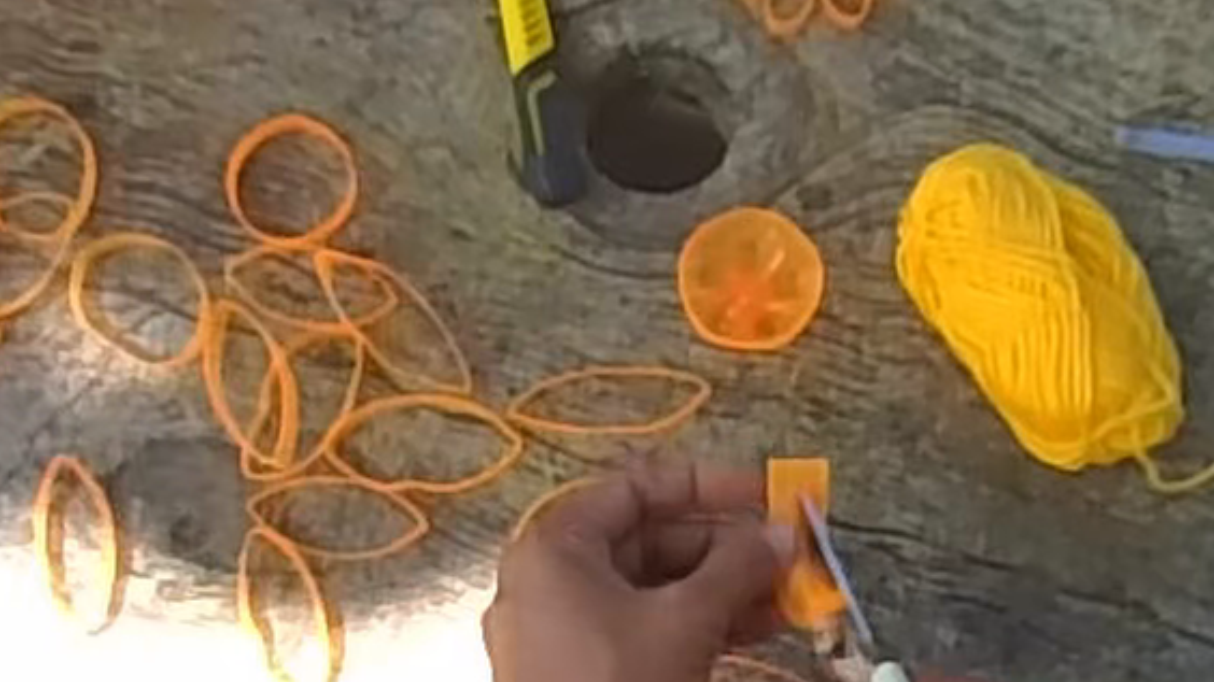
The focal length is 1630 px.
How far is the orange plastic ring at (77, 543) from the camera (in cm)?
57.8
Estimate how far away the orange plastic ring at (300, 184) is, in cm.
58.7
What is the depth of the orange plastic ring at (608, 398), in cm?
57.4
